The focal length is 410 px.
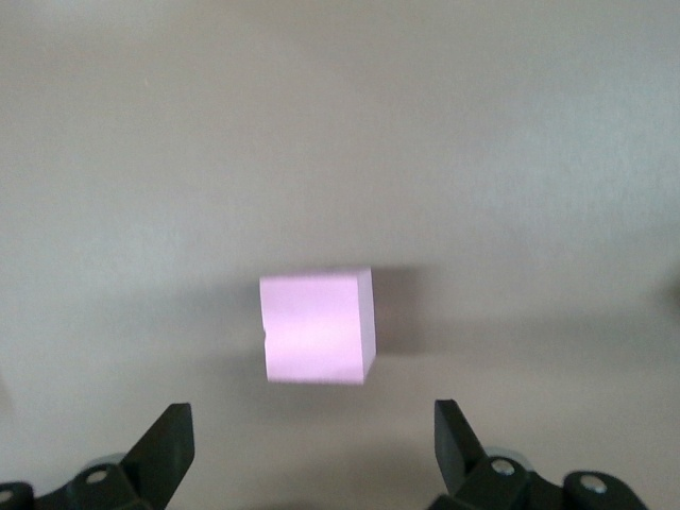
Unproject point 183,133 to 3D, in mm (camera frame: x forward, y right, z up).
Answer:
(311, -121, 94)

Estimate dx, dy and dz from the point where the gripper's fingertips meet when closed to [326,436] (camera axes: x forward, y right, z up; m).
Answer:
(0.137, -0.001, -0.072)

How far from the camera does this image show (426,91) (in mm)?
272

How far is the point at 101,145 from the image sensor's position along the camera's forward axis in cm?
32.6

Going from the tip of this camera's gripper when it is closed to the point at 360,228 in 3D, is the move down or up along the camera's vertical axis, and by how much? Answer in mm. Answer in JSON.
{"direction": "up", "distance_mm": 79}

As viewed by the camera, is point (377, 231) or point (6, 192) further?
point (6, 192)

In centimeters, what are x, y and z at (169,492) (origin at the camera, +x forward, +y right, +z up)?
(12.8, -5.4, -7.4)

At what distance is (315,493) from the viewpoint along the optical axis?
0.305m

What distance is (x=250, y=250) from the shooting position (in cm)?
30.5

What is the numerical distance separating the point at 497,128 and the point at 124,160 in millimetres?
279

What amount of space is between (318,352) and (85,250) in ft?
0.747

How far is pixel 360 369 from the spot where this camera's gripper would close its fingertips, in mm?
75

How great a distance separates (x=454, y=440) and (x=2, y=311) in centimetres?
40.6

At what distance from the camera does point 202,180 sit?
0.310 meters

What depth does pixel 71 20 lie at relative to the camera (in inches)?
12.79

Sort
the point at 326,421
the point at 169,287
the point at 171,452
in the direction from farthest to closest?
the point at 169,287, the point at 326,421, the point at 171,452

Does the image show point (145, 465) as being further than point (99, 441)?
No

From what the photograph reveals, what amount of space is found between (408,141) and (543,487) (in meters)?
0.220

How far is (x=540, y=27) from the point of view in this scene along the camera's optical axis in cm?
25.6

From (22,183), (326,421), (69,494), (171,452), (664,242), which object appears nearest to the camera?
(69,494)

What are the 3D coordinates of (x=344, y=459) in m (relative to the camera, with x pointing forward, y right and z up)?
(0.299, 0.002, -0.148)

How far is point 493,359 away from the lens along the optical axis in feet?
0.898

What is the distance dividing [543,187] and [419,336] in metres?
0.126

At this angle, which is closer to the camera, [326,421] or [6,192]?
[326,421]

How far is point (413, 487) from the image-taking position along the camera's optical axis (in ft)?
0.950

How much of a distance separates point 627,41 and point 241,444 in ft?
1.242

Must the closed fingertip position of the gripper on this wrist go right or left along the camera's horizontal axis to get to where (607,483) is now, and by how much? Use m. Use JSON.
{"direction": "right", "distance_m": 0.072}
